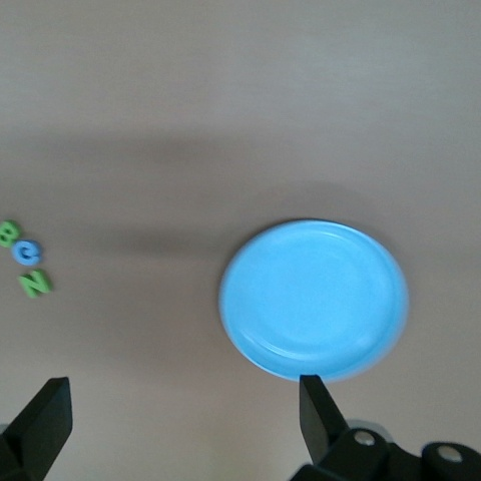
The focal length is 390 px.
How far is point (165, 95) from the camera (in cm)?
40.1
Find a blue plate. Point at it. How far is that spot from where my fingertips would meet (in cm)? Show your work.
Where the fingertips would meet: at (185, 383), depth ≈ 16.4 cm
Blue plate: at (314, 300), depth ≈ 44.9 cm
Ahead = object depth - fingertip depth = 44.9 - 16.4 = 28.5 cm
Right of the fingertips ≈ 13.1 cm
Down from the fingertips ≈ 0.7 cm
Straight-line distance = √(ahead² + right² + down²) = √(28.5² + 13.1² + 0.7²) = 31.4 cm
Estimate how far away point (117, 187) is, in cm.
43.8
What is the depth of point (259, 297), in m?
0.454
